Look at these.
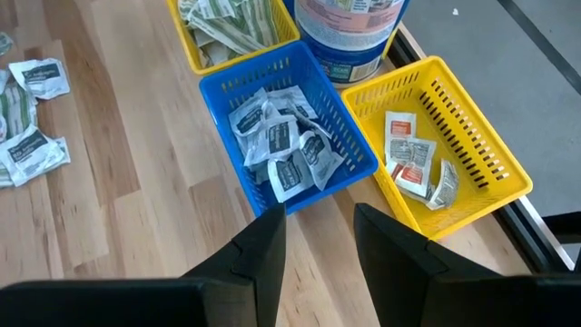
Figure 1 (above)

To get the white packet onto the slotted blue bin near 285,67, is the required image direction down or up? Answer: Up.
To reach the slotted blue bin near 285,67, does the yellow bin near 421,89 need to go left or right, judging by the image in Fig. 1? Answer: Left.
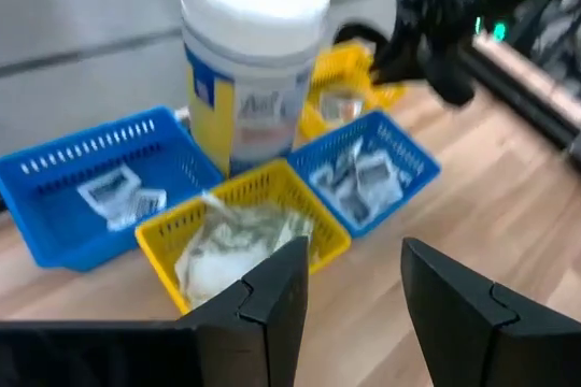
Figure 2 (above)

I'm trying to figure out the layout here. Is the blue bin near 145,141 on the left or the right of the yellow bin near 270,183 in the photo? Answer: Left.
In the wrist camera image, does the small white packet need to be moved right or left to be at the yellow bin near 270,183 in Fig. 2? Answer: Right.
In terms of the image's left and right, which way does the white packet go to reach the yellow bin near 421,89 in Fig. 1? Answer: Right.
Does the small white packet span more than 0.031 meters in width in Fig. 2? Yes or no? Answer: Yes.
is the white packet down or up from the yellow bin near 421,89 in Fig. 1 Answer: Down.
